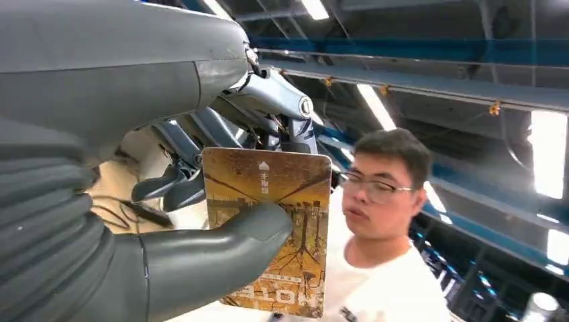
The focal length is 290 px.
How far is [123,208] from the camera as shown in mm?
821
